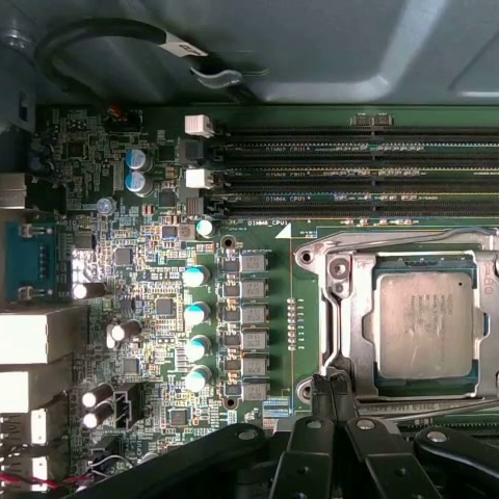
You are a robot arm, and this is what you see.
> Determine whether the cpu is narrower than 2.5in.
yes
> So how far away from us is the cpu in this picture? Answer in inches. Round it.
roughly 7in
